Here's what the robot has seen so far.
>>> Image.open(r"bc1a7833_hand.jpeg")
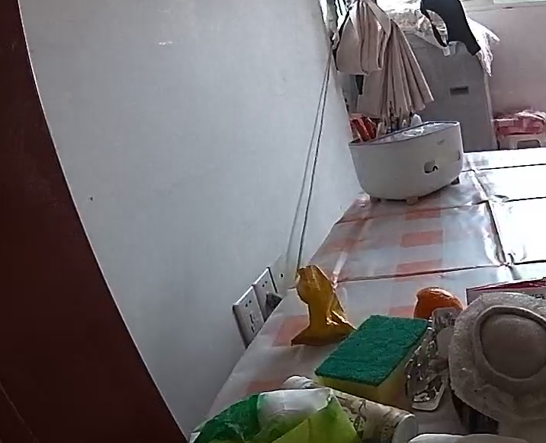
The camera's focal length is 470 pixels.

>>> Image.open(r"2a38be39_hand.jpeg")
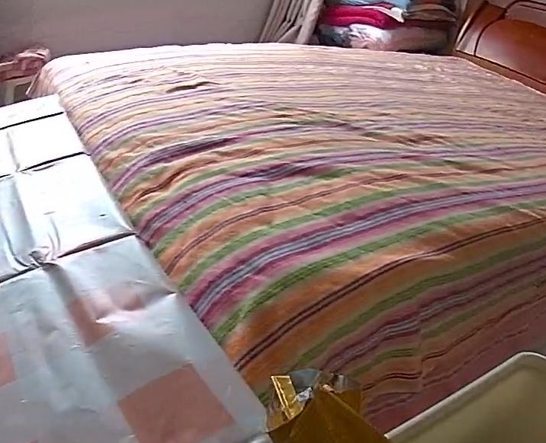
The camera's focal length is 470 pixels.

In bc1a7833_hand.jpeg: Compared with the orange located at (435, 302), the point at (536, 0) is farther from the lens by 182 centimeters.
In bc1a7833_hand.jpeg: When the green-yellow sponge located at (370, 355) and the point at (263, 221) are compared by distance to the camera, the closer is the green-yellow sponge located at (370, 355).
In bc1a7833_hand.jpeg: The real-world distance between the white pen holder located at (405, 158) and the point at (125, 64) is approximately 47 centimeters.
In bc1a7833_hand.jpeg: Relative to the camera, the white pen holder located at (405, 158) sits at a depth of 76 centimeters.
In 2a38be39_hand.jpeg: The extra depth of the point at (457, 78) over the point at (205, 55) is 35 centimeters.
